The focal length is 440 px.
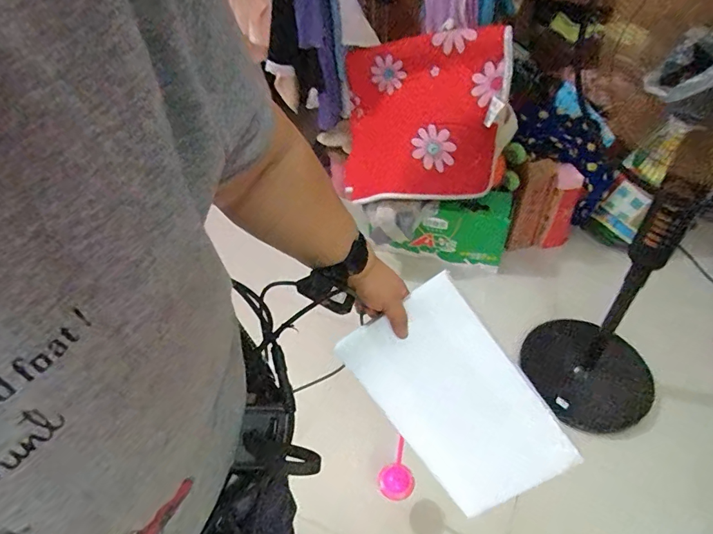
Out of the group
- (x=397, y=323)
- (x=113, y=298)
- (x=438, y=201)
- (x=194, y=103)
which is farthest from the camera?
(x=438, y=201)

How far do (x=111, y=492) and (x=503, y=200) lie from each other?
160.8 centimetres

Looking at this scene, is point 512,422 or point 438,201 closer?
point 512,422

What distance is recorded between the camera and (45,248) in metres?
0.147

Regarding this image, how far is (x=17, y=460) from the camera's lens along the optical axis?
0.472 feet

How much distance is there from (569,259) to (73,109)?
183.9 centimetres

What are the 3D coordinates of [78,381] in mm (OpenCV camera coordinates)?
(-92, 38, 155)

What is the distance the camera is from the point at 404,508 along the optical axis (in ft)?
3.822

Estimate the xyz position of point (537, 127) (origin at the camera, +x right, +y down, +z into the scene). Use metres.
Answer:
(0.750, -0.574, 1.750)

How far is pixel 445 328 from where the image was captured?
1.924 feet

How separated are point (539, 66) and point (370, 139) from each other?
3.287 feet

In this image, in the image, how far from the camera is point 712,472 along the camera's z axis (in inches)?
47.61

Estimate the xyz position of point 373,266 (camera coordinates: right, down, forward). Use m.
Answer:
(0.025, -0.001, 0.589)

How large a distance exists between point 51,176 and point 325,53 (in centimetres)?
167.2

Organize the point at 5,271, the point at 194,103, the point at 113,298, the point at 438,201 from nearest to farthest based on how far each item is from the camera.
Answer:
1. the point at 5,271
2. the point at 113,298
3. the point at 194,103
4. the point at 438,201

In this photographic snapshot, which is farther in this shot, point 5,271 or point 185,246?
point 185,246

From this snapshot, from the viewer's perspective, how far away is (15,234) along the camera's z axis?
0.467ft

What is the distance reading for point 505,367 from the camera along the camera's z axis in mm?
583

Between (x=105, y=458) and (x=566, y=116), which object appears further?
(x=566, y=116)

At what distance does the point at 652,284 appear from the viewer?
1472mm

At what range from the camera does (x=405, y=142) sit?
61.40 inches

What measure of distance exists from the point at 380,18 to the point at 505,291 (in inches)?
44.60

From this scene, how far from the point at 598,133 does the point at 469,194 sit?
51.8 centimetres
